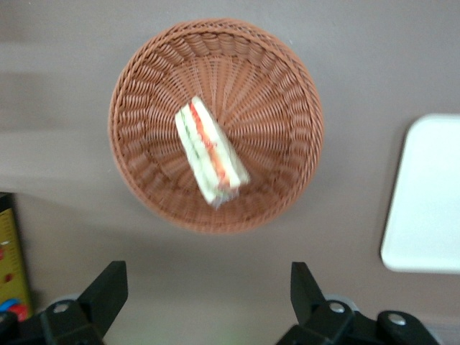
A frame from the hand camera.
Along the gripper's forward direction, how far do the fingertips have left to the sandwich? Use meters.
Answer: 0.19m
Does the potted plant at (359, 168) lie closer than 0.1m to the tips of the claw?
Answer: Not visible
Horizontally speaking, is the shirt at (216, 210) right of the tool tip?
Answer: Not in view
